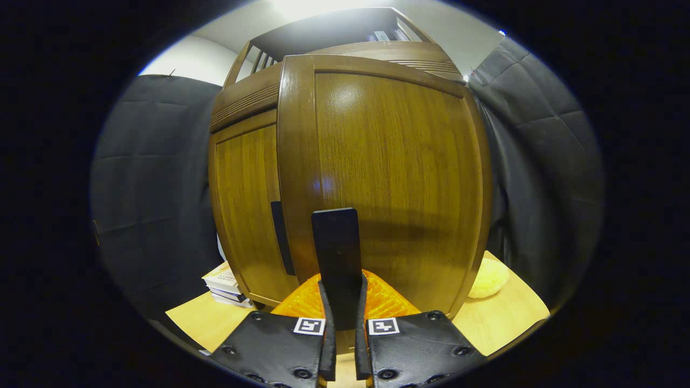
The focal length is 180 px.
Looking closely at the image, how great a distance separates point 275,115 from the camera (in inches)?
10.17

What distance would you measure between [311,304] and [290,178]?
0.364ft

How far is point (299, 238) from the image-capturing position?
0.493 feet

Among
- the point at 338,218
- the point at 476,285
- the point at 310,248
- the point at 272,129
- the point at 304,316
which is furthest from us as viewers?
the point at 476,285

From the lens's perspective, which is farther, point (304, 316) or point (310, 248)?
point (310, 248)

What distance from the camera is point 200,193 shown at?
680 mm

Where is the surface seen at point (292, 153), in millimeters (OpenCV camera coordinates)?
(-47, -42, 138)

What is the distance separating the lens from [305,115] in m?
0.136

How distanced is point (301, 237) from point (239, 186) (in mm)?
233

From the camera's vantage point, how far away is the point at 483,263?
0.384 m

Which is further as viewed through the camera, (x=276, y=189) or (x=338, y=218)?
(x=276, y=189)

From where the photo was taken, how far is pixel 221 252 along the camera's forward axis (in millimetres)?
777

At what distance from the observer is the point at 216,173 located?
0.988 ft

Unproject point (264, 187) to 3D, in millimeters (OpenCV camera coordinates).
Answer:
(-146, -20, 281)

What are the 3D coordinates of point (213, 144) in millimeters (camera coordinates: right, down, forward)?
(-307, -138, 292)

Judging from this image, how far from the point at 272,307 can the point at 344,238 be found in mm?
527

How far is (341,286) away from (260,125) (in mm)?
316

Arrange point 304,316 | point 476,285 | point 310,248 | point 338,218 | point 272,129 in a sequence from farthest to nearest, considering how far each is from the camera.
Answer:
point 476,285, point 272,129, point 310,248, point 338,218, point 304,316

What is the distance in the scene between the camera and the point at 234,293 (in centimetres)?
37.0

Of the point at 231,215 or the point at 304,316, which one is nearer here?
the point at 304,316

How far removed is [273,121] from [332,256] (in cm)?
27.5

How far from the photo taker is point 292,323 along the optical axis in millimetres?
60

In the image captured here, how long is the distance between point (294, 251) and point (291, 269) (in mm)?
137
